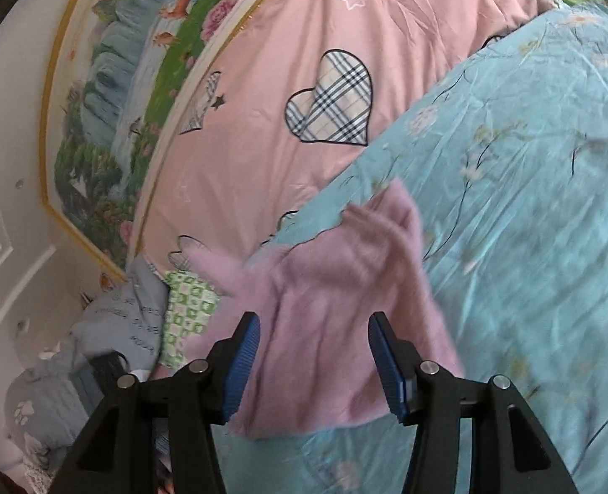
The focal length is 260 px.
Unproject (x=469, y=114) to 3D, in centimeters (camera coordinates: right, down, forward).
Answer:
(21.0, -17.2, 24.7)

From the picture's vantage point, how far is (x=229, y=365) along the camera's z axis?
7.9 cm

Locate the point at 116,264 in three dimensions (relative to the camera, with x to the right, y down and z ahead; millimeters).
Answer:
(-1219, 109, 1343)

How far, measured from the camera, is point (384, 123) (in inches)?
16.98

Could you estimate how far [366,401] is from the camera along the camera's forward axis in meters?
0.179

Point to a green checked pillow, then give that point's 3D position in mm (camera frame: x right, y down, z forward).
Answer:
(188, 314), at (-370, 213, 742)

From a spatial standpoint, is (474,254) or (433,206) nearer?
(474,254)

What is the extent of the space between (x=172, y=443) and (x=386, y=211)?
0.972ft

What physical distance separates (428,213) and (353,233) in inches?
4.40

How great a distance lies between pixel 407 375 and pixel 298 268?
31.0cm

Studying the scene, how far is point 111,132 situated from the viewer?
2.534 ft

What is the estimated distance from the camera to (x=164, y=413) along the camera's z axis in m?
0.061

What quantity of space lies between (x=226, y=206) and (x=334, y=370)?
479 millimetres

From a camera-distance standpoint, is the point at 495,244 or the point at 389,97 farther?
the point at 389,97

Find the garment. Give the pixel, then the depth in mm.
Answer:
(328, 343), 254 mm

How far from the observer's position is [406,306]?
0.193 m

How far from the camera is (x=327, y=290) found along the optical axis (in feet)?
1.040

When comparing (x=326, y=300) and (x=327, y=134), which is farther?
(x=327, y=134)

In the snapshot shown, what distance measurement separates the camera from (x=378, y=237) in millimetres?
284
